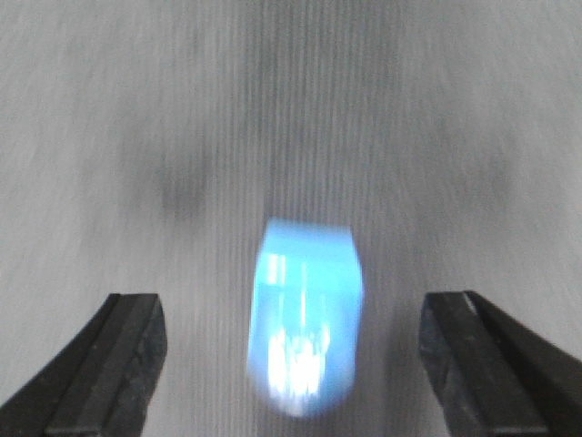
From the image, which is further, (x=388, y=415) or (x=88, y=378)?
(x=388, y=415)

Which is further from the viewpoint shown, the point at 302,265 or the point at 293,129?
the point at 293,129

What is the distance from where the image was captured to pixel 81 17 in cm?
14.1

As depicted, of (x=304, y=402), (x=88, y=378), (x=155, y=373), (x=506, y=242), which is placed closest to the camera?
(x=88, y=378)

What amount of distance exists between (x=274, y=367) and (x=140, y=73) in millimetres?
98

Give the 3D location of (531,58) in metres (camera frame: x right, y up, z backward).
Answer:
(0.073, 0.044, -0.139)

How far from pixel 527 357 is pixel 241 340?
0.342ft

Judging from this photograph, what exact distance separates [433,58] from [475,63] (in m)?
0.013

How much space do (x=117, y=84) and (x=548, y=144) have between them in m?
0.138

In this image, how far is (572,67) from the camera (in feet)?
0.455

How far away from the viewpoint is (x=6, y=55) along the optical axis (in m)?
0.144

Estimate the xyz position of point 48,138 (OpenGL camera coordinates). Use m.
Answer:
(-0.079, 0.021, -0.149)

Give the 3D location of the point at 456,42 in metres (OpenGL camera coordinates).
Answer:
(0.050, 0.049, -0.138)

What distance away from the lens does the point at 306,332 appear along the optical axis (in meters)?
0.121

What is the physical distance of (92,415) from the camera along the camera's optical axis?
0.071 meters

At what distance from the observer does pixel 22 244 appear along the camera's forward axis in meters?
0.157

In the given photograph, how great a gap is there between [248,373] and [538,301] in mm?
104

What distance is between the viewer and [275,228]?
0.149 meters

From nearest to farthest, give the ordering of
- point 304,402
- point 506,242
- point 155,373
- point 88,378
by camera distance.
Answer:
1. point 88,378
2. point 155,373
3. point 304,402
4. point 506,242

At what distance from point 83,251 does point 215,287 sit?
0.155 ft

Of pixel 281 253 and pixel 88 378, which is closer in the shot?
pixel 88 378

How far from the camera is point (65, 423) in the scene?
0.229ft

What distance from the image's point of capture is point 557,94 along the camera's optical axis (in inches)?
5.53
